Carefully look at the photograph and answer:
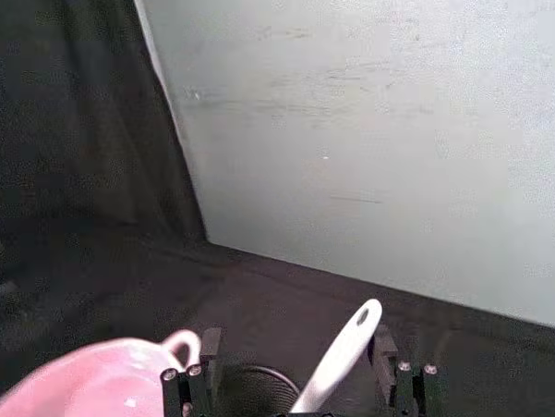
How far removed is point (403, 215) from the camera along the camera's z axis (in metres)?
0.72

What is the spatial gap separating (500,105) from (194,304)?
0.53 m

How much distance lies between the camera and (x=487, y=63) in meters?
0.53

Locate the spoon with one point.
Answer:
[341, 352]

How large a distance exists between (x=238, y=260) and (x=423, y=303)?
0.840 feet

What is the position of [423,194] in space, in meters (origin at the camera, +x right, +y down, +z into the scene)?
(0.271, -0.026, 0.677)

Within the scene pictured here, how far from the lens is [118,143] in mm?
881

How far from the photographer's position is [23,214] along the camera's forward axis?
81.2 cm

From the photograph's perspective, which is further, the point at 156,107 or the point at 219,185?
the point at 219,185

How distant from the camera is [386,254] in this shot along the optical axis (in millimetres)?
784

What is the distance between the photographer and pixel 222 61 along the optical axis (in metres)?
0.77

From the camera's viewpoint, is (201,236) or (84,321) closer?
(84,321)

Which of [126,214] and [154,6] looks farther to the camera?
[126,214]

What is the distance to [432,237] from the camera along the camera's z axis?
708 millimetres

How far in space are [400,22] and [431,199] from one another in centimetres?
30.8

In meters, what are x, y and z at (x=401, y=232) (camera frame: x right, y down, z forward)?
(0.250, 0.048, 0.739)

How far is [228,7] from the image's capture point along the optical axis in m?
0.70

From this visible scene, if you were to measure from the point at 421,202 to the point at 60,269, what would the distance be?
0.65m
